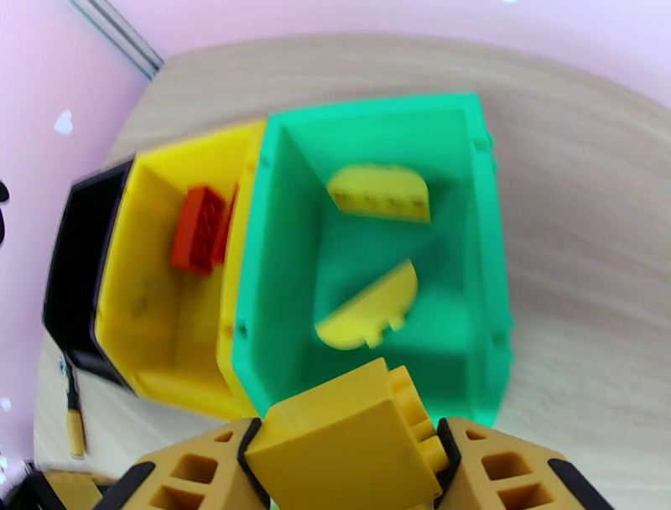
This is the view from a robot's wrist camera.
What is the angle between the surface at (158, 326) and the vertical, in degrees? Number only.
1

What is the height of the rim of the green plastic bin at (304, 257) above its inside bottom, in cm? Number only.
7.6

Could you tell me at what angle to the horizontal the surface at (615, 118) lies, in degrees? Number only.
0

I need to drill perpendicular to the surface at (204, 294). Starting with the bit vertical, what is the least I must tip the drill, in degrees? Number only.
2

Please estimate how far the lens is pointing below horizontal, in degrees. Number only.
64

